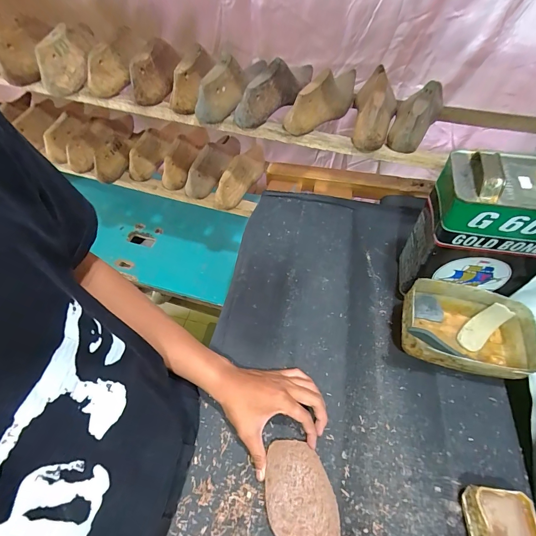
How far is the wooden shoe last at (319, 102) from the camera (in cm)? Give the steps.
Endpoints: (287, 131), (355, 70)
Actual size ≈ 16.0 cm
Size in pixels = sqrt((355 - 287)^2 + (131 - 70)^2) = 91 px
Focal length ≈ 310 px
Depth = focal length * actual size / size in pixels = 310 * 16.0 / 91 = 54.5 cm
